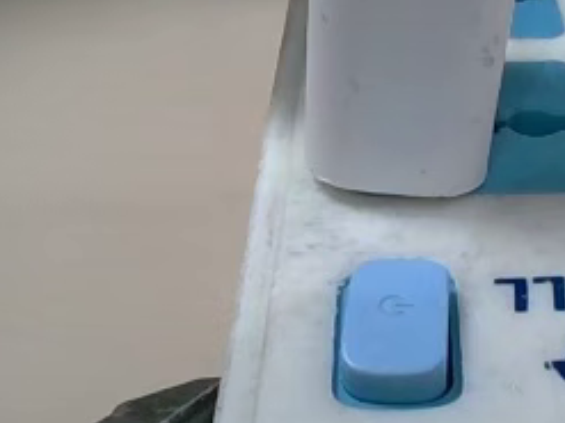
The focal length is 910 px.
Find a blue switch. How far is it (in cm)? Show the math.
Pixel: (394, 334)
Edges: (337, 331), (451, 331)
Span in the image = 451 - 337 = 114 px
Real span: about 1.1 cm
Depth = focal length * real span / span in the image = 910 * 1.1 / 114 = 8.8 cm
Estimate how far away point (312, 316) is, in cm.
9.3
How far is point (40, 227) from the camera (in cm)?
15.3
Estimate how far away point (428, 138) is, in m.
0.10
